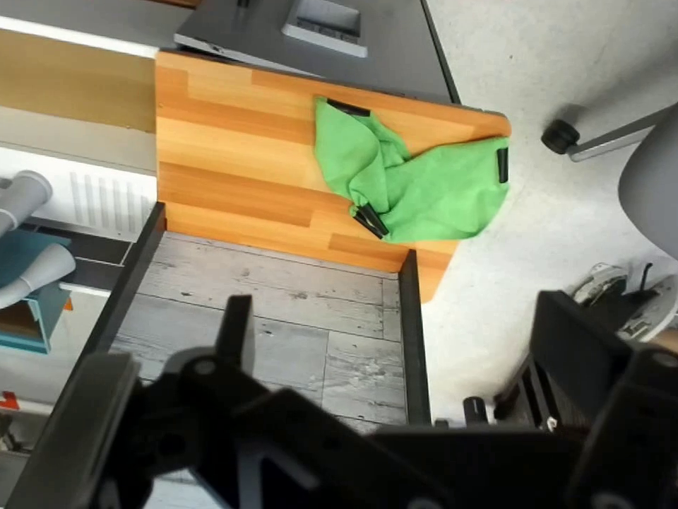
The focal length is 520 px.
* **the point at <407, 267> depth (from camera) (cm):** 68.9
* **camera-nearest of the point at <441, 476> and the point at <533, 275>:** point at <441, 476>
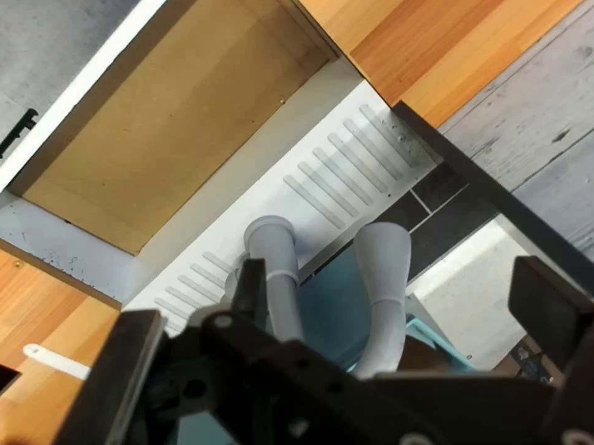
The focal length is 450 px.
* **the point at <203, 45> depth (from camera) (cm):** 42.0
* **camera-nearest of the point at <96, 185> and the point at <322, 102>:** point at <322, 102>
